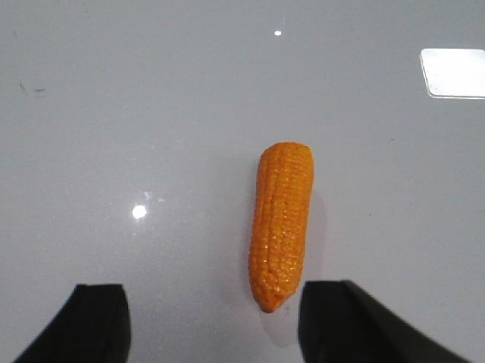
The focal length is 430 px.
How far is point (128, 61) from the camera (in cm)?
46.4
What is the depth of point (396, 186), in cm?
36.2
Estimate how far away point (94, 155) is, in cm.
39.8
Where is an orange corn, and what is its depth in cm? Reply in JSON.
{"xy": [286, 165], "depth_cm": 32.8}
